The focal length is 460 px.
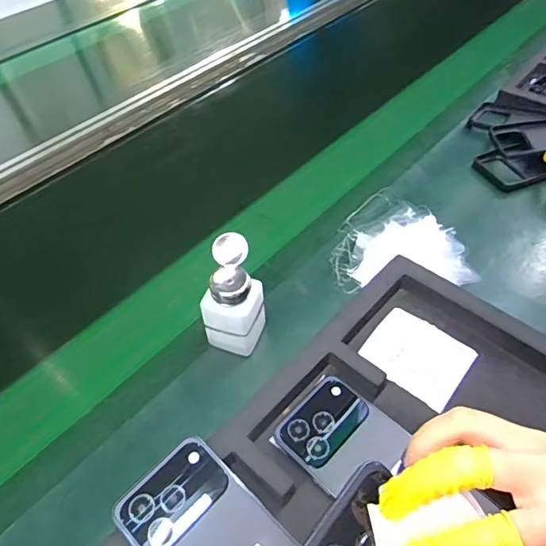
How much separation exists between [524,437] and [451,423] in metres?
0.03

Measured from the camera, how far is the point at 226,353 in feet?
1.67

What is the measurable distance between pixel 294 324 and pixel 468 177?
0.36 meters

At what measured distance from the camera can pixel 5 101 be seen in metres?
2.33

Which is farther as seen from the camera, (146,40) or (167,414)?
(146,40)

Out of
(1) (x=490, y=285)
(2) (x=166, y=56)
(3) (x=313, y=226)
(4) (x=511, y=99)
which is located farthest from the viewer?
(2) (x=166, y=56)

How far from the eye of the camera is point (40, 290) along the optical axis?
2.613 feet

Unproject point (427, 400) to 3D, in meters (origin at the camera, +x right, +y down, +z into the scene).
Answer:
(0.129, 0.106, 0.387)

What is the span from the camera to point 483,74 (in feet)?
2.89

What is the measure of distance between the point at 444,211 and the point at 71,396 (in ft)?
1.71

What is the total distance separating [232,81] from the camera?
92.8 centimetres

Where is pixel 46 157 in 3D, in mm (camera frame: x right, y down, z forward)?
(-368, -187, 751)

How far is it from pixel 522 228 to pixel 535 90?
0.32 meters

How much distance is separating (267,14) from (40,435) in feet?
7.03

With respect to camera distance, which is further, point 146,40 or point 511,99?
point 146,40

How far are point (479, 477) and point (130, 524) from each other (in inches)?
8.92

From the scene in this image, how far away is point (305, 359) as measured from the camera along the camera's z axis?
0.41 meters

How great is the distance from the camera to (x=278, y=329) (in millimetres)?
533

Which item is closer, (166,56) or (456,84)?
(456,84)

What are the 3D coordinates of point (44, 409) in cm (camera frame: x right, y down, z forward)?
(-23.3, 13.9, 47.0)

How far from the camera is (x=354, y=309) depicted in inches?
16.87

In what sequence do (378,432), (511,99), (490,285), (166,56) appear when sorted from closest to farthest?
1. (378,432)
2. (490,285)
3. (511,99)
4. (166,56)

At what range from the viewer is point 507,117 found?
0.75 metres
